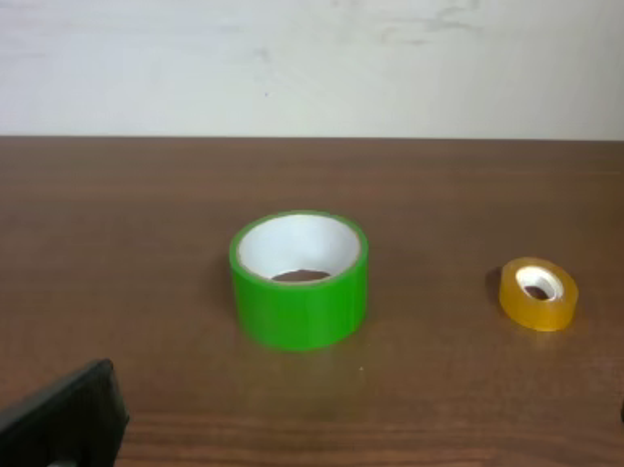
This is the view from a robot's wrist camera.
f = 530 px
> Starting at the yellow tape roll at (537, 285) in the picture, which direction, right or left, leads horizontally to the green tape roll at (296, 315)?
left
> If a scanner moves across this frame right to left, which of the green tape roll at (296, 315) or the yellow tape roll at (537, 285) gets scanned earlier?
the yellow tape roll
